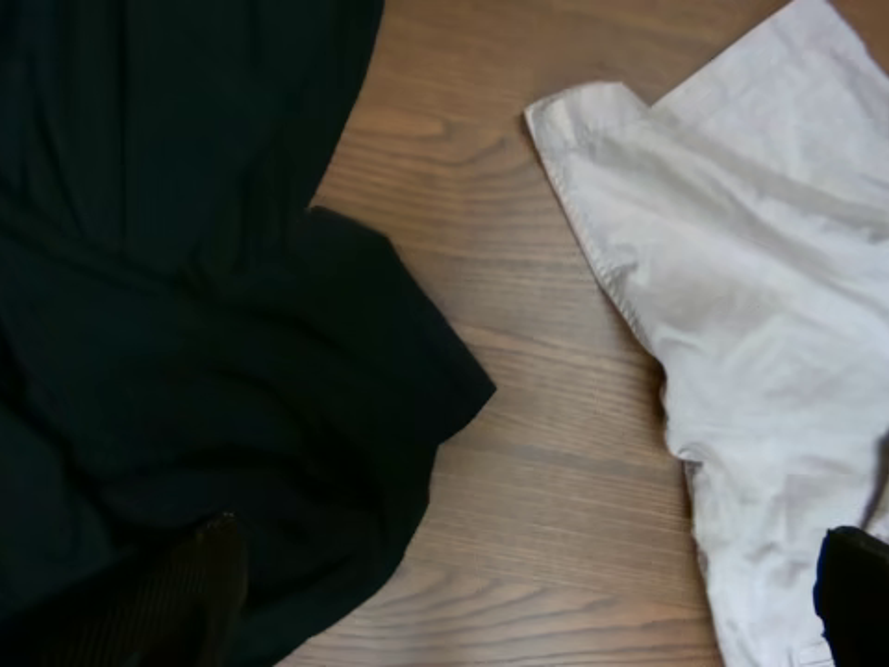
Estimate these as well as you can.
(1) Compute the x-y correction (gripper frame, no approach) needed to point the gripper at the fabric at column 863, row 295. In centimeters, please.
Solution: right: 22.6, down: 8.5
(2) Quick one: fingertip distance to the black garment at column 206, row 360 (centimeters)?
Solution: 31.0
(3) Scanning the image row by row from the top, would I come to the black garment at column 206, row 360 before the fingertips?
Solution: yes
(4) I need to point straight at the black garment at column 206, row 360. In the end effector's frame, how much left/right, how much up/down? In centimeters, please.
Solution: left: 18.8, down: 9.1
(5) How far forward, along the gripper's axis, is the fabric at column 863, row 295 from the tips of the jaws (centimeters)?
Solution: 31.4
